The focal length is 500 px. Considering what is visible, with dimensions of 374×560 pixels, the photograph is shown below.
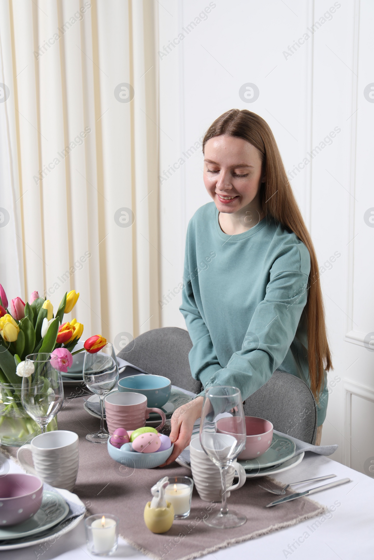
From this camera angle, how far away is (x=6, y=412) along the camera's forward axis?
3.43ft

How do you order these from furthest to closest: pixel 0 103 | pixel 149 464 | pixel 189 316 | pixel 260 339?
pixel 0 103 > pixel 189 316 > pixel 260 339 > pixel 149 464

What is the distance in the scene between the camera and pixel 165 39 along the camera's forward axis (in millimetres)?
2947

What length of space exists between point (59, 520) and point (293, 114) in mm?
1819

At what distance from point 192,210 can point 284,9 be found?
115 centimetres

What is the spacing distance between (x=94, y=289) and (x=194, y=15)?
160cm

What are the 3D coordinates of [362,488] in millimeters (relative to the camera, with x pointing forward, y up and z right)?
(863, -360, 302)

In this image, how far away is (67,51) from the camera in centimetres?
263

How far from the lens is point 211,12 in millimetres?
2547

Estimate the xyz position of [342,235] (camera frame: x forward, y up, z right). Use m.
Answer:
(1.92, 0.17, 0.60)

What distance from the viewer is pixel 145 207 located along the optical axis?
3070mm

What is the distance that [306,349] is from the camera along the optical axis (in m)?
1.49

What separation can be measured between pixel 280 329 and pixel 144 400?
0.38 metres

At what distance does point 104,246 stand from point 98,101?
2.70 feet

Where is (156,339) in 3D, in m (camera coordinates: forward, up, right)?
(1.91, -0.23, -0.12)

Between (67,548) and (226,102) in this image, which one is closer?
(67,548)

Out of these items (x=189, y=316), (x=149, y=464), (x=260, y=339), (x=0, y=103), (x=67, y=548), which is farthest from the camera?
(x=0, y=103)

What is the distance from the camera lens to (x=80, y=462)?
96cm

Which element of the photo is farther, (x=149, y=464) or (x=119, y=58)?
(x=119, y=58)

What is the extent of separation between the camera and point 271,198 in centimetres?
139

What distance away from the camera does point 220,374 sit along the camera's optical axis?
3.56ft

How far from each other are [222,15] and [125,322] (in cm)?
174

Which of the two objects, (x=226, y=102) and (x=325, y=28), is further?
(x=226, y=102)
